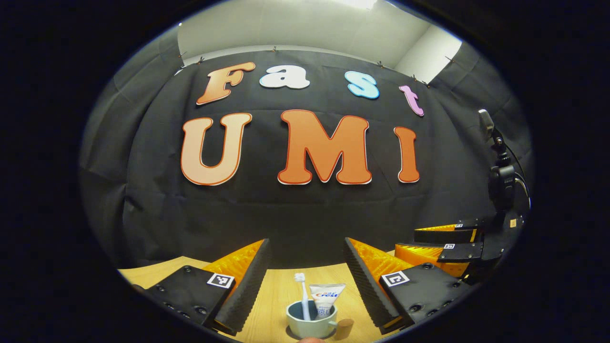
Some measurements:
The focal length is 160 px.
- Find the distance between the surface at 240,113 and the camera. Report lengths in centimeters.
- About 51.9 cm.
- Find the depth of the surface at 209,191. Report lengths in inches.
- About 18.6 in.
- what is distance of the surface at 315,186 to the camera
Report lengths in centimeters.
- About 53.4 cm.
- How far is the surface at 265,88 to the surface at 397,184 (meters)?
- About 0.752 m.
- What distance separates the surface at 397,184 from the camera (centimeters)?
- About 58.5 cm.
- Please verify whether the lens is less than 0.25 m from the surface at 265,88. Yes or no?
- No.
